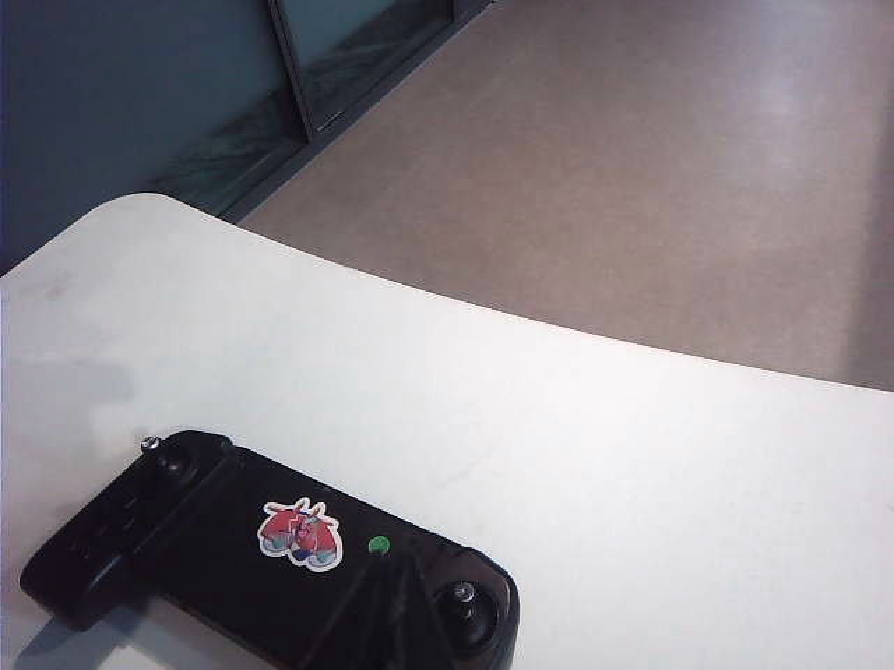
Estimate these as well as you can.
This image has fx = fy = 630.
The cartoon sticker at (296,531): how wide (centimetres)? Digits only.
2.9
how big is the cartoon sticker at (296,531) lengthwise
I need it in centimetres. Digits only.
4.2
